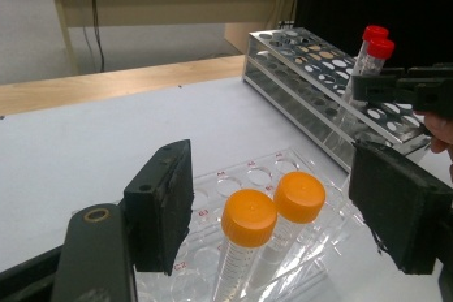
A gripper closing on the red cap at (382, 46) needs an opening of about 2.0cm.
